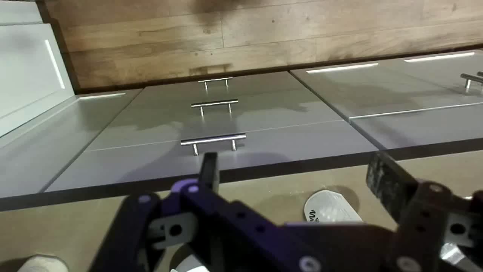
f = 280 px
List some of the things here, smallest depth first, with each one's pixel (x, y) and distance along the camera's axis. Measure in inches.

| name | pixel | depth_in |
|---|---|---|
| white drawer cabinet | [328, 139] | 21.4 |
| white drawer cabinet | [393, 131] | 21.4 |
| white drawer cabinet | [33, 155] | 24.4 |
| white drawer cabinet | [275, 100] | 32.0 |
| white drawer cabinet | [382, 87] | 32.7 |
| white drawer cabinet | [444, 70] | 36.5 |
| white drawer cabinet | [34, 79] | 37.4 |

